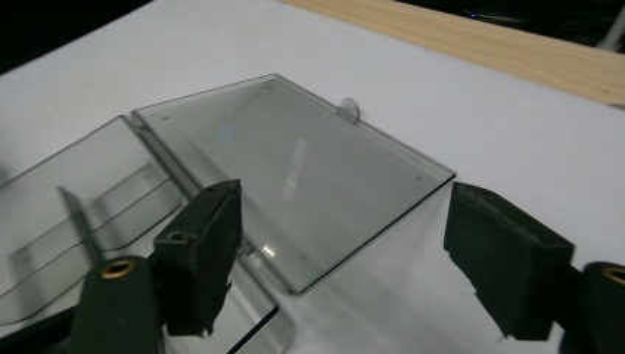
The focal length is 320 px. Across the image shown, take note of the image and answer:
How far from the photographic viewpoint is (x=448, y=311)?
14.9 centimetres

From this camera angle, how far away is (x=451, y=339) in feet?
0.47

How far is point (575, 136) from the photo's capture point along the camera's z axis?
196 millimetres

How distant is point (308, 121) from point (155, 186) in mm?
123

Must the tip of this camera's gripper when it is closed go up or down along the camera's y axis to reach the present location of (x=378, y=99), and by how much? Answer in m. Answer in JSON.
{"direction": "up", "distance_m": 0.067}

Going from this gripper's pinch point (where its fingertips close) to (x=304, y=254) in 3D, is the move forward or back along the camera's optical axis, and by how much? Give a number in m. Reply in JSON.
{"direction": "forward", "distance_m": 0.067}

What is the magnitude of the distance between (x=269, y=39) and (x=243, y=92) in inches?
3.54

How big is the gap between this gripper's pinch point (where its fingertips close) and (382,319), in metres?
0.08

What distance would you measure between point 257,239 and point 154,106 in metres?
0.19

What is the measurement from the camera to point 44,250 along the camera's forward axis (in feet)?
0.70

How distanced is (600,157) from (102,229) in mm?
305

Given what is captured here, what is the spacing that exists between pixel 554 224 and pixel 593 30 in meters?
1.64

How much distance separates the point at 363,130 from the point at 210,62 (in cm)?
19.6

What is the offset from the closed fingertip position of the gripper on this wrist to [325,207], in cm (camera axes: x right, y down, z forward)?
(-0.1, 1.2, 8.4)

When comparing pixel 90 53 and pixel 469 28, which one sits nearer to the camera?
pixel 469 28

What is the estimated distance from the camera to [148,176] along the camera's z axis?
23.9cm

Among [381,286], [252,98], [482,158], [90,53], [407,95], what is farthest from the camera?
[90,53]

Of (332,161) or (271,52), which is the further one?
(271,52)

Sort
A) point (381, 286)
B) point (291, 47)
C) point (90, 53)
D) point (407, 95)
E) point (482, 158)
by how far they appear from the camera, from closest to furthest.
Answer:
1. point (381, 286)
2. point (482, 158)
3. point (407, 95)
4. point (291, 47)
5. point (90, 53)

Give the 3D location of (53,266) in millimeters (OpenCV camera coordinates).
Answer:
(-161, 56, 198)

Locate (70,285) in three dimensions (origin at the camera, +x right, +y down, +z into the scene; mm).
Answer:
(-146, 66, 192)

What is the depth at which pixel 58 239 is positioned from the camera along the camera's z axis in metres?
0.22

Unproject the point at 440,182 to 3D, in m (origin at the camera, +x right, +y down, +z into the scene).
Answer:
(0.077, 0.003, 0.193)

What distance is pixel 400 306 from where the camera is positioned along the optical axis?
0.15 metres

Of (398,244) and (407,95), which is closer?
(398,244)

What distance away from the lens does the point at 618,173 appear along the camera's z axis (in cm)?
17.6

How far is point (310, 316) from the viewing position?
15.9 cm
